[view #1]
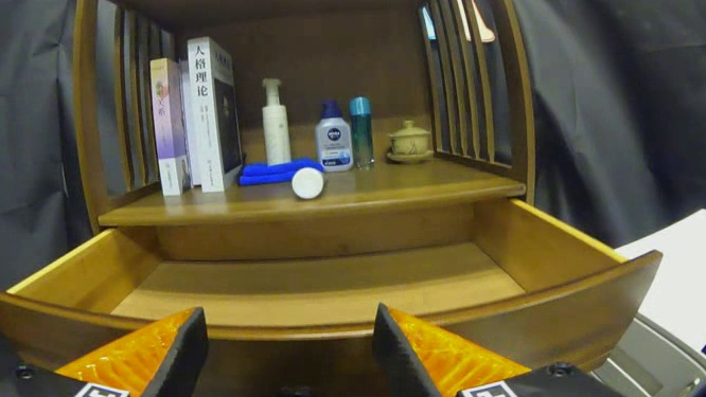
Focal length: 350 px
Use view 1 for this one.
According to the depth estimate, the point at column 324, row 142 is 59.3 centimetres from the camera.
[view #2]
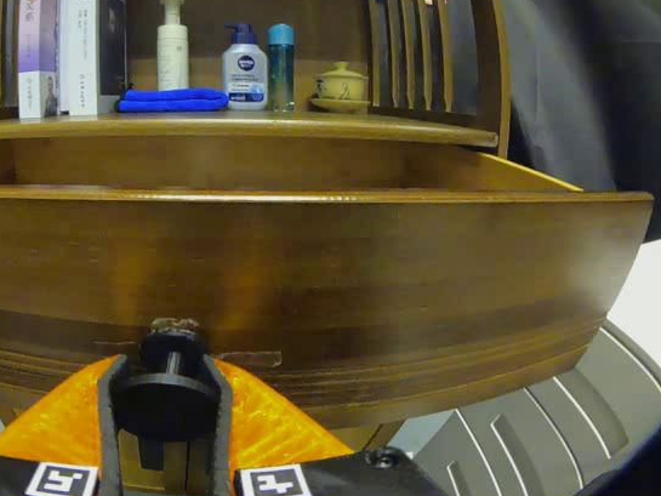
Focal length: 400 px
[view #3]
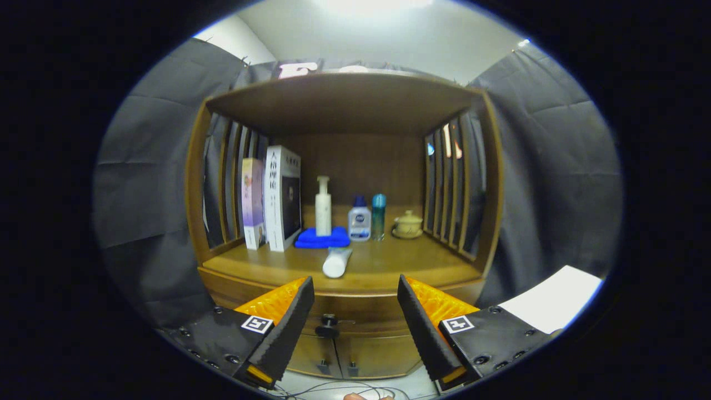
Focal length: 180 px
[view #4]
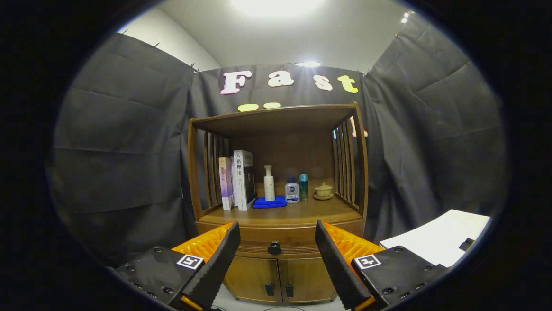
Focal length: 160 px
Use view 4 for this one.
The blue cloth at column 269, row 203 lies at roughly 60.5 centimetres from the camera.
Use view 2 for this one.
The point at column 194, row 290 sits 14.7 centimetres from the camera.
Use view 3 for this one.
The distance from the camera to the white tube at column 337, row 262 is 28.0 centimetres.
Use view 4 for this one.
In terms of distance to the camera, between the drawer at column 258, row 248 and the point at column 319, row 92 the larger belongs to the point at column 319, row 92.
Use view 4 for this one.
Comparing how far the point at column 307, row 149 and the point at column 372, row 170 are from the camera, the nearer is the point at column 307, row 149.
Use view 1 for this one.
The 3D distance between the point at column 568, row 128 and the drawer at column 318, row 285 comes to 99.1 centimetres.
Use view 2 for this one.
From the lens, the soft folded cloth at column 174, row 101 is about 41.8 centimetres away.
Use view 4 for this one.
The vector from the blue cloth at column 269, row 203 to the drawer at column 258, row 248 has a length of 23.2 centimetres.
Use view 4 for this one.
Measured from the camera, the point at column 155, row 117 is 85.1 centimetres away.
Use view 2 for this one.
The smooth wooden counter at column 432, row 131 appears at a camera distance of 33.2 centimetres.
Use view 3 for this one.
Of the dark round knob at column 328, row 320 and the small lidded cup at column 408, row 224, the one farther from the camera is the small lidded cup.
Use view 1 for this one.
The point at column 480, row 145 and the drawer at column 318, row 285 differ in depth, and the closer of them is the drawer at column 318, row 285.
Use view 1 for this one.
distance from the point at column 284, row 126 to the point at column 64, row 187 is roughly 70.7 centimetres
